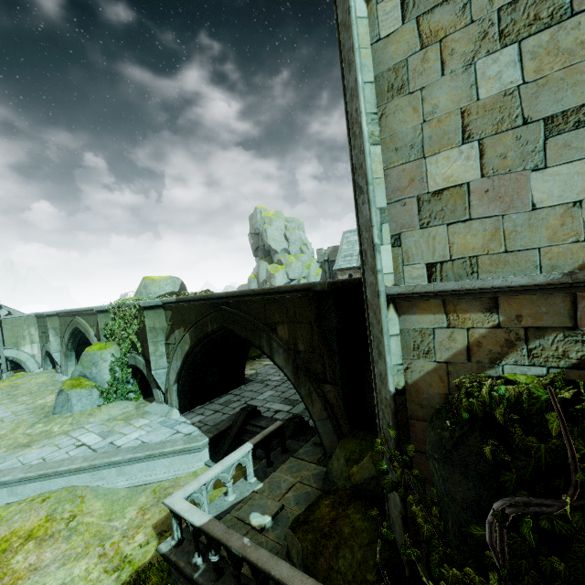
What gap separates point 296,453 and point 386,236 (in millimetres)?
7153

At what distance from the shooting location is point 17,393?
61.7ft

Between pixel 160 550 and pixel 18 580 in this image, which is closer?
pixel 160 550

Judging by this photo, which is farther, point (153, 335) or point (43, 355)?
point (43, 355)

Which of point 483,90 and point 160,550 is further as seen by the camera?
point 160,550

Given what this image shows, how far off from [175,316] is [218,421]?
459cm

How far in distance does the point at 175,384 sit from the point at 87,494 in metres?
4.35

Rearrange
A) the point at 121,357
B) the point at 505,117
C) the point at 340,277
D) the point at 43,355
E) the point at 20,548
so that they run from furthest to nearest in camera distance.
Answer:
the point at 340,277 > the point at 43,355 > the point at 121,357 > the point at 20,548 > the point at 505,117

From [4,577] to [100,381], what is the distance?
8207 mm

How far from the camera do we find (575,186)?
10.1ft

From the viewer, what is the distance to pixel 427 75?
3793 mm

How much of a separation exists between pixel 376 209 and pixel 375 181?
0.42 meters

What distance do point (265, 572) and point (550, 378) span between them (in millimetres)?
4587

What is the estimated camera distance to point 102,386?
14289 millimetres

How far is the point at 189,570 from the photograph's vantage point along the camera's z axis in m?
5.35

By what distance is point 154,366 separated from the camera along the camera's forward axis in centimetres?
1282

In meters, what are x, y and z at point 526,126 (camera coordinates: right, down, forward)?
(2.61, -1.85, 3.26)

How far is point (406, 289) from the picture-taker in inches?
160

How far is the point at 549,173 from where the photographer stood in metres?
3.18

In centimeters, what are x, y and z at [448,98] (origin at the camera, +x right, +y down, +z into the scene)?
(196, -244, 368)

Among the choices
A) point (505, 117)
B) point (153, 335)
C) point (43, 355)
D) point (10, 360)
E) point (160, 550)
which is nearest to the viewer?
point (505, 117)

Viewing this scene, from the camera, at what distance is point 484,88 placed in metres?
3.45

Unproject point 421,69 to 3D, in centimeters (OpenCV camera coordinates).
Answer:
(169, -292, 382)
